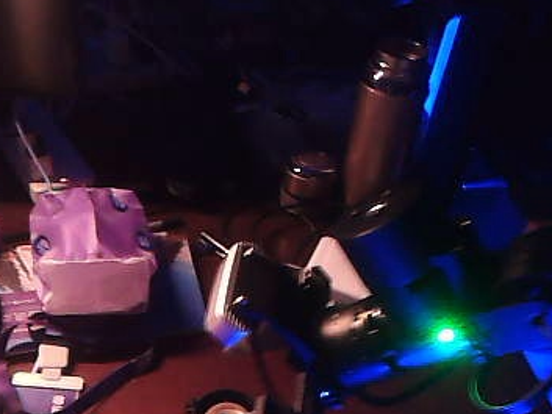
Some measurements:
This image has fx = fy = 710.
The point at x=208, y=116 sits 95.1 centimetres from the camera.
When the point at x=352, y=241 and the point at x=174, y=161 are compared by camera distance, the farther is the point at x=174, y=161.
Straight-line distance, the point at x=446, y=288 to the point at x=208, y=116: 58.3 centimetres.
The straight-line distance between the point at x=394, y=277 and the point at x=352, y=241 is 3.3 centimetres.
For the point at x=446, y=288 versus the point at x=316, y=211, the deeper object is the point at x=316, y=211.
The point at x=316, y=211 and the point at x=288, y=385 are 26.8 centimetres apart.
As for the point at x=288, y=385 and the point at x=394, y=277, the farther away is the point at x=288, y=385.
